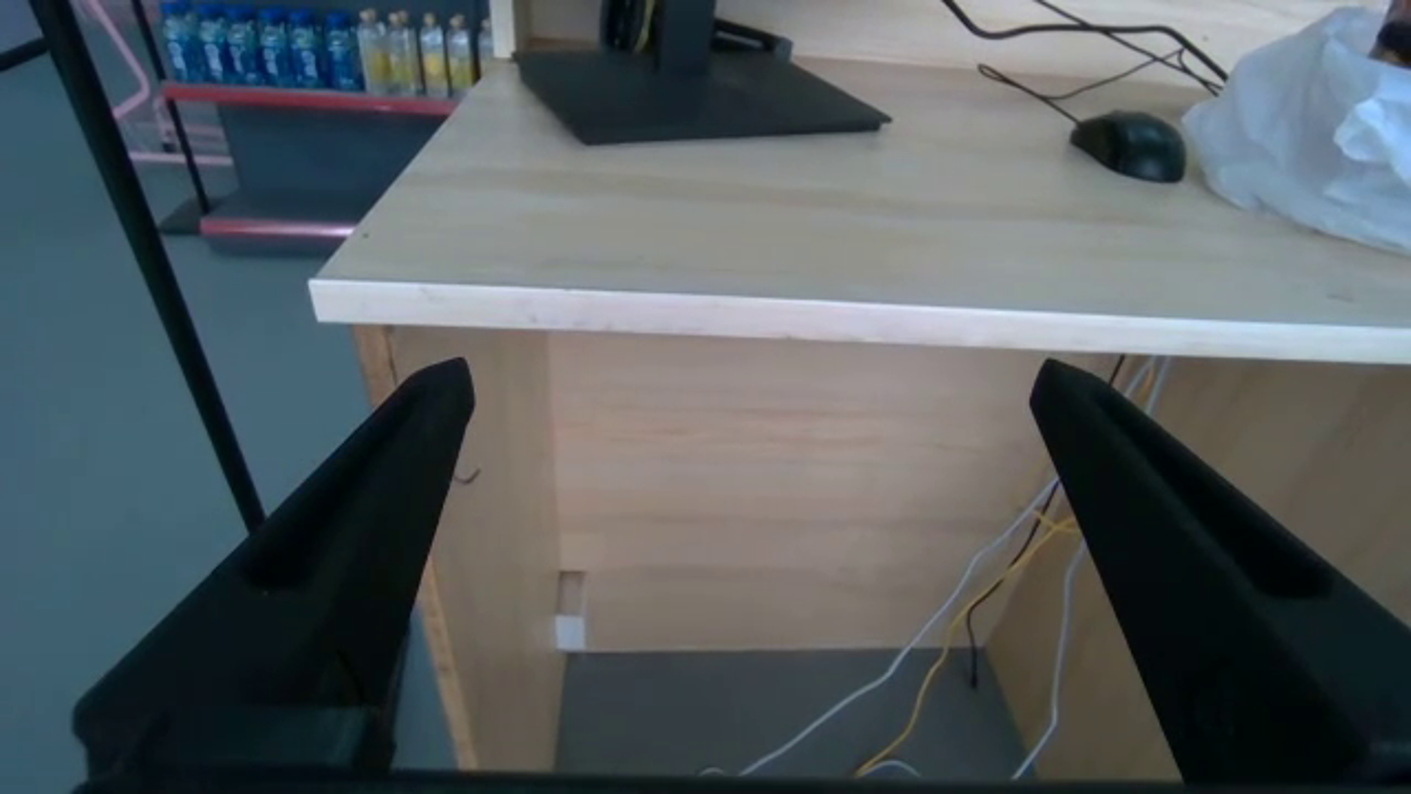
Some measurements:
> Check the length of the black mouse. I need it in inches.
about 2.8 inches
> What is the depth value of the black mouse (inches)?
about 18.1 inches
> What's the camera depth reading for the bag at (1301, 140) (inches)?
about 15.2 inches
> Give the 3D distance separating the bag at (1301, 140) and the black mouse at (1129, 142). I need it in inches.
about 3.7 inches
